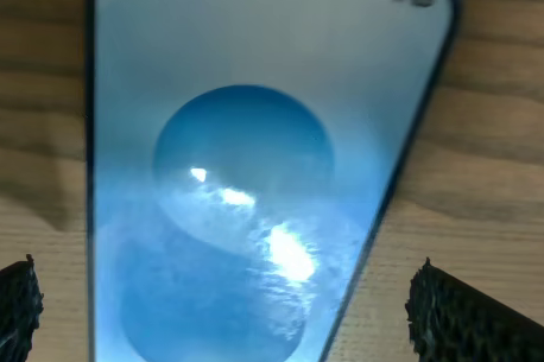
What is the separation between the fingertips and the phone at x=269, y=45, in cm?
5.9

